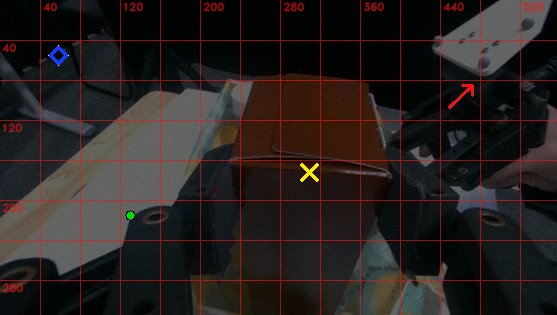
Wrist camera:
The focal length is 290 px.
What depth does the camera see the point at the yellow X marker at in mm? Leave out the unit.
86
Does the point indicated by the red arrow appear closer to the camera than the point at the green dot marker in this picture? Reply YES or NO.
YES
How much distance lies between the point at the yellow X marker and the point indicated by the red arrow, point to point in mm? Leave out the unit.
180
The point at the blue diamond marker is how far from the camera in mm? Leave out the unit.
1886
